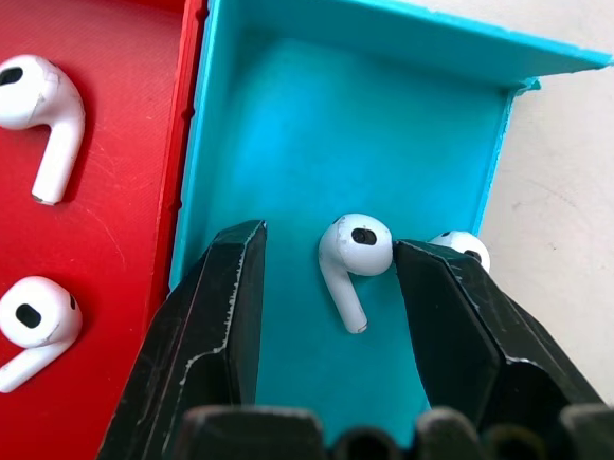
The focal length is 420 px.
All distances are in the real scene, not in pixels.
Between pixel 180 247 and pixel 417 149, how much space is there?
0.212 feet

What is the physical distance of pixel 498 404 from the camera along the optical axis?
0.210ft

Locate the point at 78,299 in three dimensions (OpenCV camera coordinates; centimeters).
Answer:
(-6.0, 1.8, 10.8)

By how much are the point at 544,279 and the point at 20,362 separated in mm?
145

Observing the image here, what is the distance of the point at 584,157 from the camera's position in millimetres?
116

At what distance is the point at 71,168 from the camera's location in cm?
10.1

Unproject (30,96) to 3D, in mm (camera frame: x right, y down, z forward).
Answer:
(-59, -29, 88)

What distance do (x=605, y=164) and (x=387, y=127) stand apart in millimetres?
65

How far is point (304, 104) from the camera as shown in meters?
0.103

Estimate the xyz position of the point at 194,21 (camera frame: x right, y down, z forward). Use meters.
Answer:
(-0.020, -0.038, 0.075)

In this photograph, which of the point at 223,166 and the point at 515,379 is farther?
the point at 223,166

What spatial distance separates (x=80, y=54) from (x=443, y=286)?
98 mm

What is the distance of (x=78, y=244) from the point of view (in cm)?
10.6

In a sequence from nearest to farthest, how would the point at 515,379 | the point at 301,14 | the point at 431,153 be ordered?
the point at 515,379 < the point at 301,14 < the point at 431,153

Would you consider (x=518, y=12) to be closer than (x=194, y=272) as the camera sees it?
No

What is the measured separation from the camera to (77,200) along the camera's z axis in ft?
0.342

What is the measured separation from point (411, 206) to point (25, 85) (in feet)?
0.307

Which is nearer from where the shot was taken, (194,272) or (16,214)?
(194,272)

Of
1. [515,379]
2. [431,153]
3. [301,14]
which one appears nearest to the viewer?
[515,379]

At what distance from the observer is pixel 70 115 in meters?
0.096

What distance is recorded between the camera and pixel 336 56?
4.00 inches

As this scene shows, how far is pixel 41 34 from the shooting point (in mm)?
97

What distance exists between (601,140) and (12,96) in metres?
0.148
